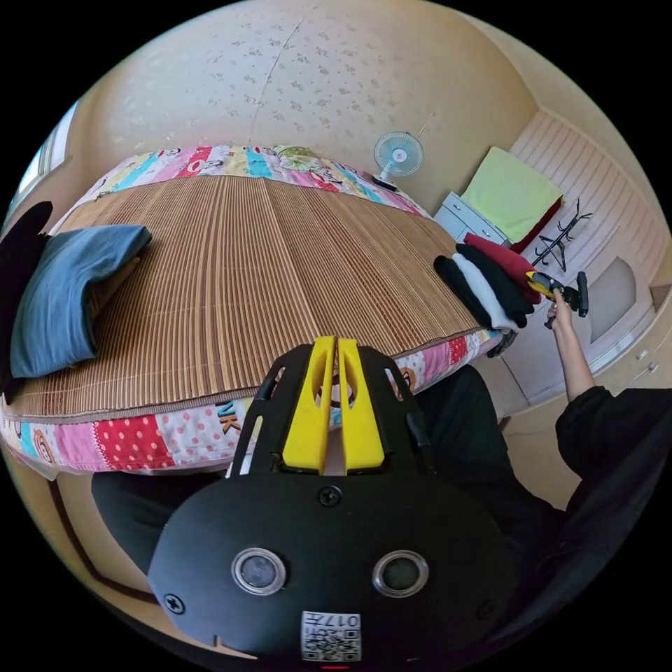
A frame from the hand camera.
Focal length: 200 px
depth order the point at (x=396, y=321) vs the point at (x=292, y=372) - farther ... The point at (x=396, y=321)
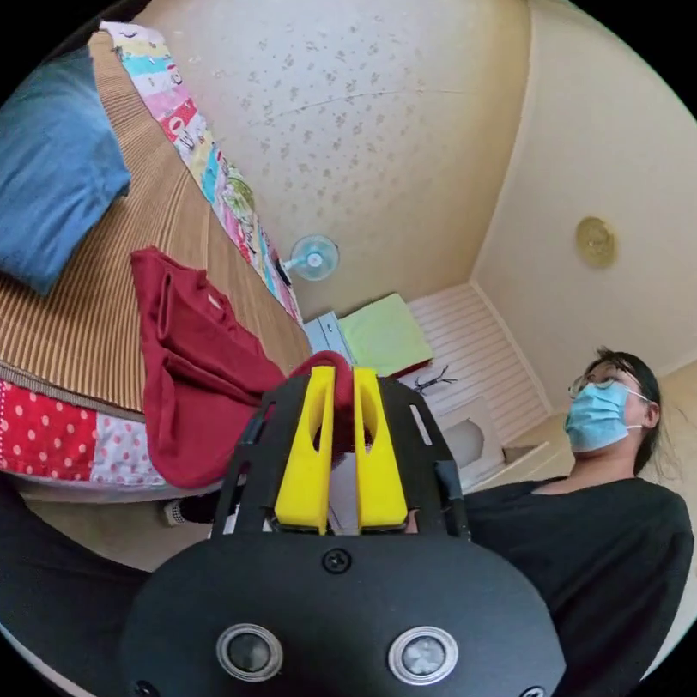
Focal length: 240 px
depth order the point at (x=485, y=458) vs the point at (x=487, y=306) - farther ... The point at (x=487, y=306)
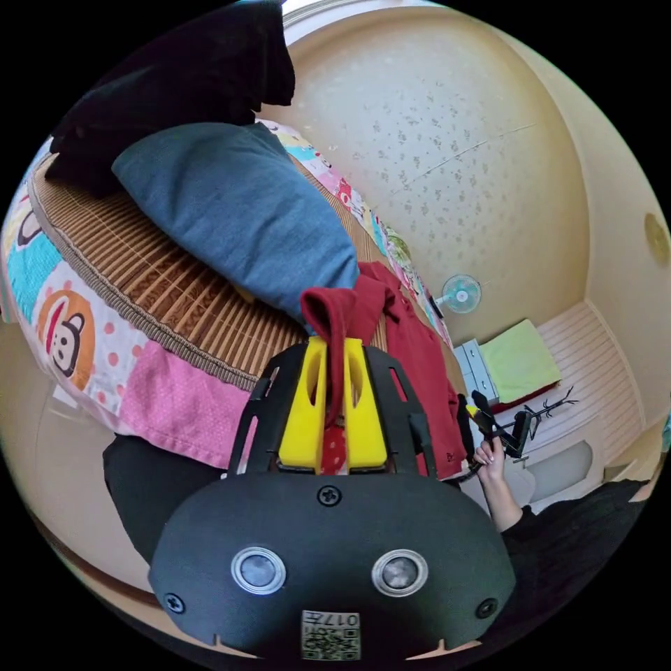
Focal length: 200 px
depth order the point at (x=472, y=225) vs the point at (x=444, y=184) - farther ... The point at (x=472, y=225)
